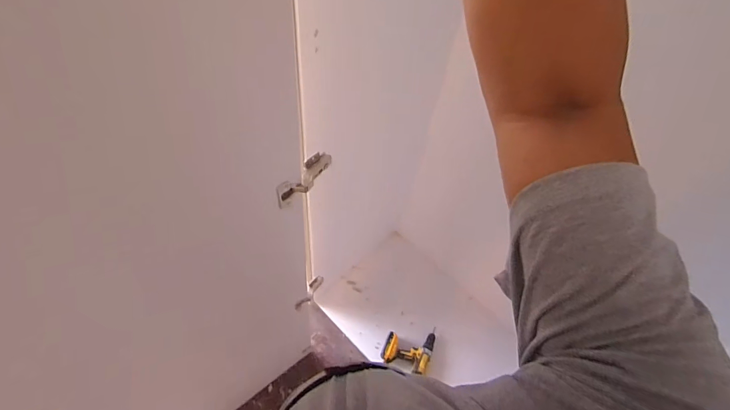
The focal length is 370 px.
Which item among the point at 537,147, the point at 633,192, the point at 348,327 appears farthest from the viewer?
the point at 348,327

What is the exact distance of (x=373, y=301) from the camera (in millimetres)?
1852

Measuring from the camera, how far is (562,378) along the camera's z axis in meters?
0.211

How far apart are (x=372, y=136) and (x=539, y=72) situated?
165.4 cm

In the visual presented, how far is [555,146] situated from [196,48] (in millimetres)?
1154

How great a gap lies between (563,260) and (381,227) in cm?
168.9

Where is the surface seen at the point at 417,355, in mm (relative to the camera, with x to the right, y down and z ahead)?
(238, 678, 1670)

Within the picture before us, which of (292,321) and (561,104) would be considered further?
(292,321)

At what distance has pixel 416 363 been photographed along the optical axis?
1.659 metres

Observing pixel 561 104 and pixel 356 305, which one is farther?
pixel 356 305

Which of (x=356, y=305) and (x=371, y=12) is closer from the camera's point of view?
(x=371, y=12)

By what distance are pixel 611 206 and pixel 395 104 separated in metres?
1.644

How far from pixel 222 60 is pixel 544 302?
1.209 meters

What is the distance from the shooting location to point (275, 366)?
169.3 cm

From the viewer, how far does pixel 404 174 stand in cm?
186.7

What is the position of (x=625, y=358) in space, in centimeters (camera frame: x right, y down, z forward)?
(13.7, 8.1, 19.5)

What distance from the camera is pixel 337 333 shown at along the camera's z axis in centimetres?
177.6

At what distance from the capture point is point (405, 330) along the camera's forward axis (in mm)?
1770

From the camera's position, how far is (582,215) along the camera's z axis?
21.5cm

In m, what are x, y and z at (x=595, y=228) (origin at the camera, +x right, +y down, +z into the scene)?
(0.131, 0.013, 0.212)

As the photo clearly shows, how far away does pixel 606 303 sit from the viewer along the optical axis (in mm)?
208

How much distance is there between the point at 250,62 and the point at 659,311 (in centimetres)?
126.9

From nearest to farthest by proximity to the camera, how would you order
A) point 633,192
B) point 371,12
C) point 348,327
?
1. point 633,192
2. point 371,12
3. point 348,327
